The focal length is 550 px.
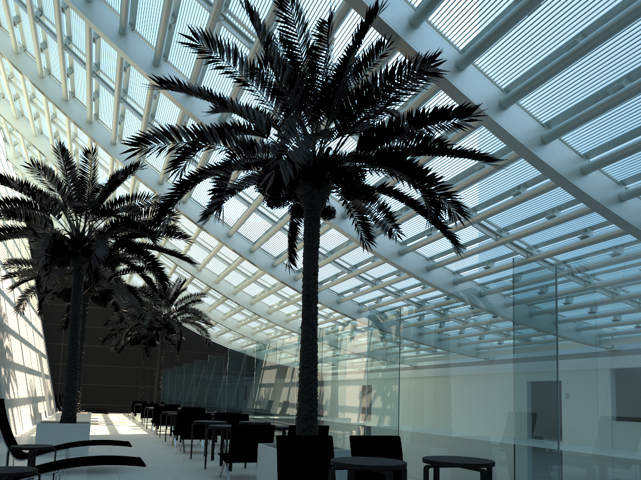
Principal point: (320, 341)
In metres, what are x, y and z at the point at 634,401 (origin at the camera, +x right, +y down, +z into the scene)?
(2.48, 0.48, 4.32)

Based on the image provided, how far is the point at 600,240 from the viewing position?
36.5ft

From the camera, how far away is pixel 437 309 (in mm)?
6912

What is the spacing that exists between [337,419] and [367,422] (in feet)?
7.01

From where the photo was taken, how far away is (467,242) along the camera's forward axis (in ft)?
45.4

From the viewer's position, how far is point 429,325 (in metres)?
7.07

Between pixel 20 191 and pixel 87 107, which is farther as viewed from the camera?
pixel 87 107

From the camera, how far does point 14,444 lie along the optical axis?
891 centimetres

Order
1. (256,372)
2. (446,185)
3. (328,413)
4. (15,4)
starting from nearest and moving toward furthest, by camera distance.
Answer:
(446,185)
(328,413)
(256,372)
(15,4)

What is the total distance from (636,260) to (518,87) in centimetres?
523

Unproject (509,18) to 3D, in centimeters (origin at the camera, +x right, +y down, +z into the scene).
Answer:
(257, -441, 744)

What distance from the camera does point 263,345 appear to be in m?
12.9

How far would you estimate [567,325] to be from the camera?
196 inches

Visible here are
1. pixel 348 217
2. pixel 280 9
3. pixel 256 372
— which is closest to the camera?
pixel 280 9

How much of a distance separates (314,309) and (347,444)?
8.44ft

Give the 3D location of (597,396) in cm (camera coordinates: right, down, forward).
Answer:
(235, 47, 464)

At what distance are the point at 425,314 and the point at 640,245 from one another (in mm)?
3058

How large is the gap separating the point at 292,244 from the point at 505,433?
17.8 ft

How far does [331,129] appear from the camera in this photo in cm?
877

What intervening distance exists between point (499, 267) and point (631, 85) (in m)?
6.48

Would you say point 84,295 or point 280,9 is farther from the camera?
point 84,295

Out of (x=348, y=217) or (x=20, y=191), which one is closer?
(x=20, y=191)

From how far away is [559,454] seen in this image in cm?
496
